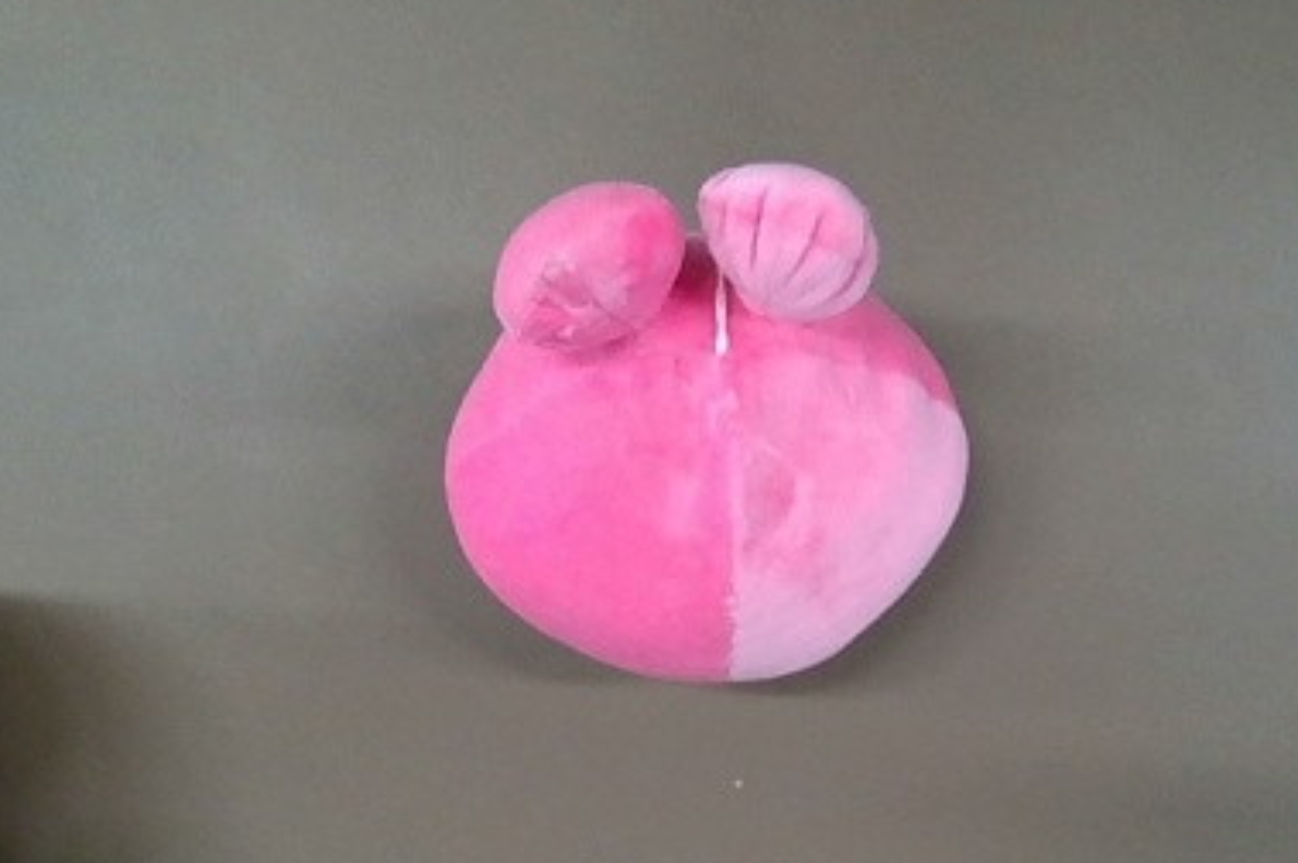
1. Does the width of the toy exceed 30 cm?
no
